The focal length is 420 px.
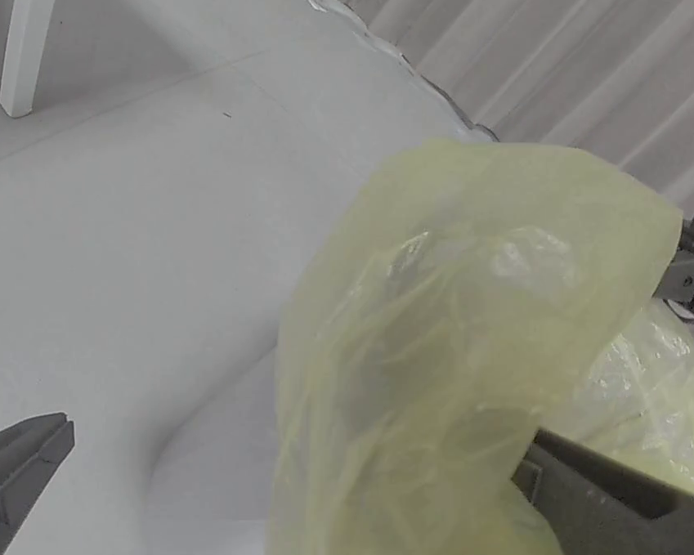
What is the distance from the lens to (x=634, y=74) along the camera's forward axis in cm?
97.5

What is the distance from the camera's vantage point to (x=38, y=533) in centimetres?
19.8

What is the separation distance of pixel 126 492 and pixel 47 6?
378 millimetres

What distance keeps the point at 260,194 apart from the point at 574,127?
1.03 meters

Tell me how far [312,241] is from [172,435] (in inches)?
10.94

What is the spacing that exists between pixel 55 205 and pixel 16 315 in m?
0.11

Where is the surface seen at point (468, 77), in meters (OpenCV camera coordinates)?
(0.372, -0.560, 1.145)

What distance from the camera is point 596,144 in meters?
1.13

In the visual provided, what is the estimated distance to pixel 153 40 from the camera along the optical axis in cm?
50.3

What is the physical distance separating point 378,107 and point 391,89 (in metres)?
0.16

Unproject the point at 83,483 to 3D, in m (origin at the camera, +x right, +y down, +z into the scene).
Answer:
(-0.161, 0.141, 0.231)

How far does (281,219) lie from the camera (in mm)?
482

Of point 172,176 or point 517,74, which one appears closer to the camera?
point 172,176

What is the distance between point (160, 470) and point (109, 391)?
6.6 cm

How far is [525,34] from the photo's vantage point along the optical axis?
1014mm

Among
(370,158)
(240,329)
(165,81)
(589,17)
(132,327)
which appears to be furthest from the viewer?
(589,17)

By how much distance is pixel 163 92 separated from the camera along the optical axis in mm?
461

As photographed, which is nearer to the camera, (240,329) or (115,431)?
(115,431)

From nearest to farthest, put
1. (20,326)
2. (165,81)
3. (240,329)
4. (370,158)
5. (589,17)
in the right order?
(20,326) < (240,329) < (165,81) < (370,158) < (589,17)

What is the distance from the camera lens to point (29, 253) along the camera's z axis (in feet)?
0.88

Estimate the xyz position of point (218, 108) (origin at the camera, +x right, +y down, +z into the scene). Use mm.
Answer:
(-166, -224, 515)

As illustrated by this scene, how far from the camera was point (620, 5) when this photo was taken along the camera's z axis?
920mm

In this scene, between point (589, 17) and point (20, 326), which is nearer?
point (20, 326)
